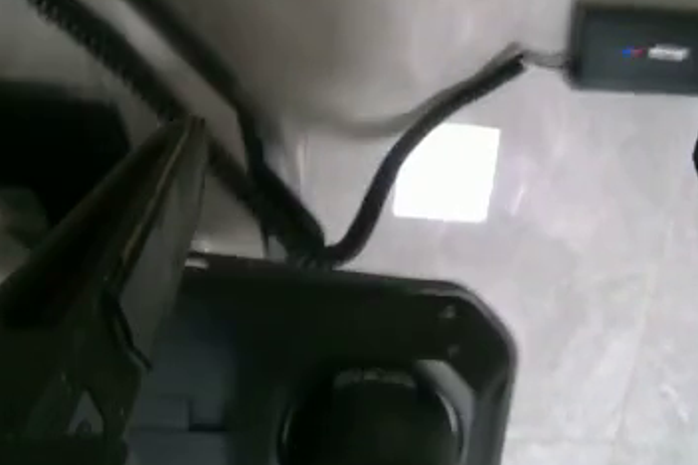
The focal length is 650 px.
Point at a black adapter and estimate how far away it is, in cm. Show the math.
Location: (647, 50)
Edges: (658, 92), (664, 9)
Size in pixels = sqrt((664 - 658)**2 + (92 - 9)**2) = 83 px
Physical size ~ 9.7 cm
Distance from the camera = focal length * physical size / size in pixels = 650 * 9.7 / 83 = 76.0 cm
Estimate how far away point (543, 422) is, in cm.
96.3
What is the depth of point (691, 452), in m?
1.00
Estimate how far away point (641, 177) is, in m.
0.83
